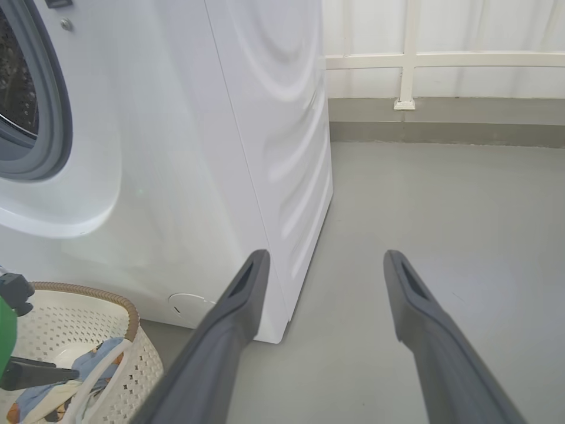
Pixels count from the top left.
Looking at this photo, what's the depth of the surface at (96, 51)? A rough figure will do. It's 0.22m away.
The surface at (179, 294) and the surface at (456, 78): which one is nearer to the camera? Looks like the surface at (179, 294).
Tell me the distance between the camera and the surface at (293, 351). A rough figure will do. It's roughly 0.44m from the lens.
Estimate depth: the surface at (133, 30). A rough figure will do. The surface at (133, 30) sits about 0.19m away.
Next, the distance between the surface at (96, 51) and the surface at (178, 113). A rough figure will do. ~0.08m
